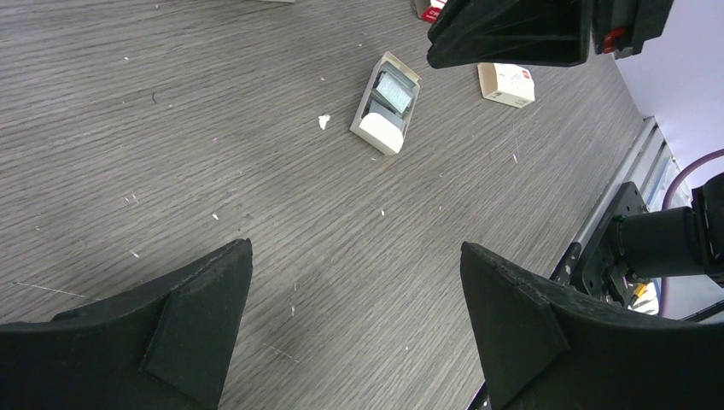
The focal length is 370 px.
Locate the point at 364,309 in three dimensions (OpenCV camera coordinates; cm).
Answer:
(0.1, 5.4, 19.6)

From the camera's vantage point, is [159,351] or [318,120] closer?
[159,351]

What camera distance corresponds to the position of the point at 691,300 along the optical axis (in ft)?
1.492

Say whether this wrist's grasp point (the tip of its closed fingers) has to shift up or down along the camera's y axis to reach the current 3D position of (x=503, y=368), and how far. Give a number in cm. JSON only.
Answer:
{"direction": "down", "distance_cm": 2.8}

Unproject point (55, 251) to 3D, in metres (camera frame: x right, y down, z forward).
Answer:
(-0.109, 0.016, 0.130)

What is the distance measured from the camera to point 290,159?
7.58 inches

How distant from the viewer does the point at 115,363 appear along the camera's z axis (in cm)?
6.7

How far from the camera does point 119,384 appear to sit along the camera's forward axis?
0.068 meters

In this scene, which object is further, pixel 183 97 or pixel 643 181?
pixel 643 181

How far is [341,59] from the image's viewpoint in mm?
229

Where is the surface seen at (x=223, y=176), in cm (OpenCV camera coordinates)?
(-6.4, -1.4, 17.0)

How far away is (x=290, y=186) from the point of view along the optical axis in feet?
0.619

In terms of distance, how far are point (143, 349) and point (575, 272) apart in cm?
33.8

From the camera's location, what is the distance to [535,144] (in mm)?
341

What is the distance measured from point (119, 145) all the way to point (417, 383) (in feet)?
0.614

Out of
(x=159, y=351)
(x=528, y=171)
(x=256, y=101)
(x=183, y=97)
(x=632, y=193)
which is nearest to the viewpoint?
(x=159, y=351)

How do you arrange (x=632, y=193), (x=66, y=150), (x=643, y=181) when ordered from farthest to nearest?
(x=643, y=181), (x=632, y=193), (x=66, y=150)

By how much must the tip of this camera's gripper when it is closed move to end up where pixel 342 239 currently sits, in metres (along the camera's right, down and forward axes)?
(-0.008, -0.001, 0.050)

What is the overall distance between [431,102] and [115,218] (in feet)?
0.690

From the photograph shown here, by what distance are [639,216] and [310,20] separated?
0.352 m

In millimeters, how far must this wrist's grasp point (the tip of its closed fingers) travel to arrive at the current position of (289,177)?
63

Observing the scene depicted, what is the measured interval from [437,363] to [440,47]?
6.99 inches

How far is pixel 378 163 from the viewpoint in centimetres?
22.6

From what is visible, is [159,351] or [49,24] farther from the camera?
[49,24]

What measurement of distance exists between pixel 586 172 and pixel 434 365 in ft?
0.965

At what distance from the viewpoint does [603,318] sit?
0.071 m

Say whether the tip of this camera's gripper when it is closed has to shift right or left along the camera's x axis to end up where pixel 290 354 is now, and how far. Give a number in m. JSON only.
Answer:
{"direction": "left", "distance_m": 0.030}
